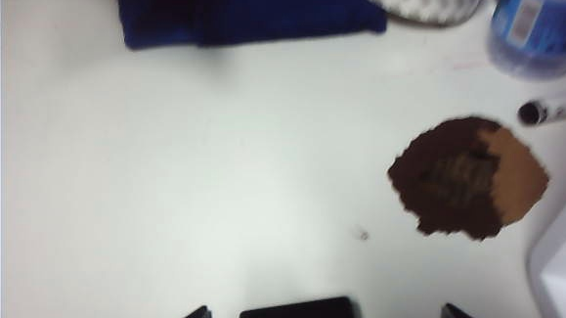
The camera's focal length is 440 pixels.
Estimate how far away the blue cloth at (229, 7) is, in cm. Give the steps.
Real size: about 20.6 cm
Edge pixels: (119, 7), (377, 7)
Apparent size = 377 - 119 = 258 px
Depth = focal length * real size / apparent size = 440 * 20.6 / 258 = 35.1 cm
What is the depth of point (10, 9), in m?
0.37
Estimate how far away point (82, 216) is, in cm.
24.5
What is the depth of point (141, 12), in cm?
35.0
